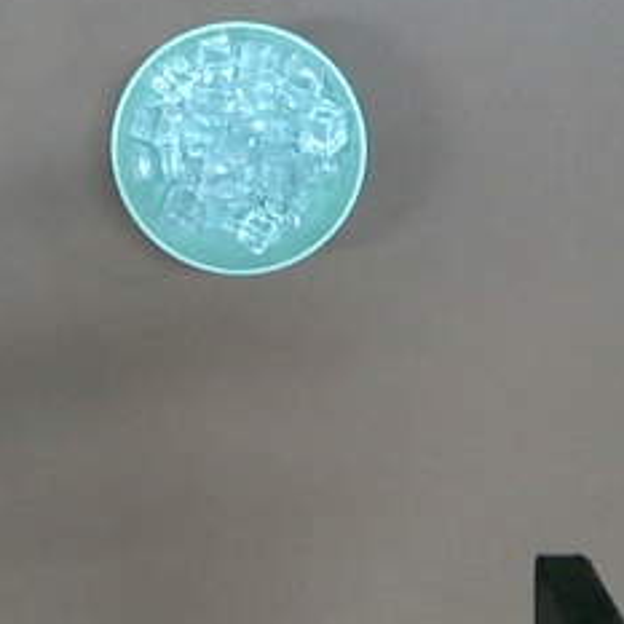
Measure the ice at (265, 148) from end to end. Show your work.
Real size ≈ 11.5 cm
Endpoints: (138, 107), (342, 173)
Size in the image = sqrt((342 - 138)^2 + (173 - 107)^2) = 214 px
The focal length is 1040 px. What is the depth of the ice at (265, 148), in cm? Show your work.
Distance from the camera = focal length * real size / size in the image = 1040 * 11.5 / 214 = 55.9 cm
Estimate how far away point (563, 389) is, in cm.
62.3
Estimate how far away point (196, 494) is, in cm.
63.9
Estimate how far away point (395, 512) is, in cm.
63.9
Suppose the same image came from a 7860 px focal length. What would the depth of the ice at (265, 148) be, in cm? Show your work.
Distance from the camera = focal length * real size / size in the image = 7860 * 11.5 / 214 = 422.4 cm
